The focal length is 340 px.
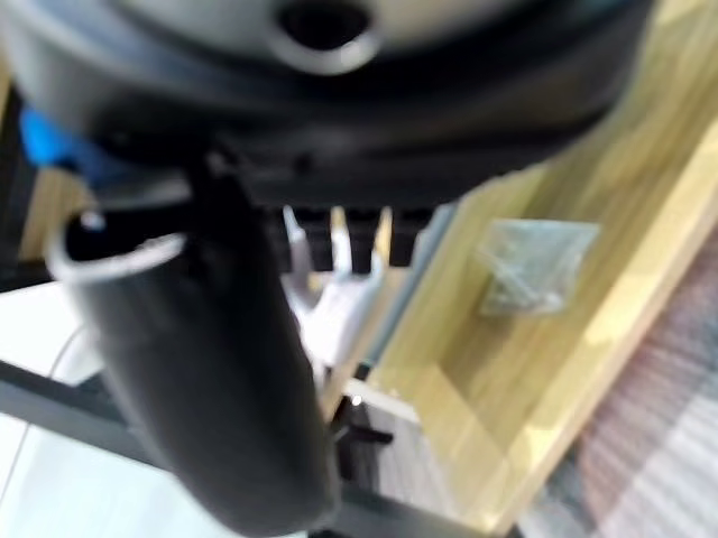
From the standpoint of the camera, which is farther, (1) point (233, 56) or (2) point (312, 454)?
(2) point (312, 454)

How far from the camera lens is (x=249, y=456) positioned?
74 mm

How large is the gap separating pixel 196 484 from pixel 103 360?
36mm

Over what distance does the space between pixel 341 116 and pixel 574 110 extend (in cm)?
3.5

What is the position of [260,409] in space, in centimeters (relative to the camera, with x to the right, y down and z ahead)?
(-2.0, 2.7, 7.0)

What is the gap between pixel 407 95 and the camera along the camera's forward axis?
45mm

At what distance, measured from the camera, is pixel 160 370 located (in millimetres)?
60

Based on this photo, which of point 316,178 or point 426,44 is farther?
point 316,178

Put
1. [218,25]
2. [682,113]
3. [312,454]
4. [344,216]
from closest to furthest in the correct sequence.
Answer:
[218,25], [312,454], [344,216], [682,113]

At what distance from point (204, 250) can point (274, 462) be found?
0.171 feet

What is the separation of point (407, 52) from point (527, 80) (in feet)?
0.055

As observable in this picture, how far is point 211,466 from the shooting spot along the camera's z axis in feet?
0.237

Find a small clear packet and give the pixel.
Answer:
[533,262]

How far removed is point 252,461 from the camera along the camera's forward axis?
0.075 meters

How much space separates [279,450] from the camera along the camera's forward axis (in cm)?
7.7

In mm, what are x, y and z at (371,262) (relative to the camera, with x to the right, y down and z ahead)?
(7, -7, 138)

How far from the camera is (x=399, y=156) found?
0.182 ft

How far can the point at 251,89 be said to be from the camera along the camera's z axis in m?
0.045
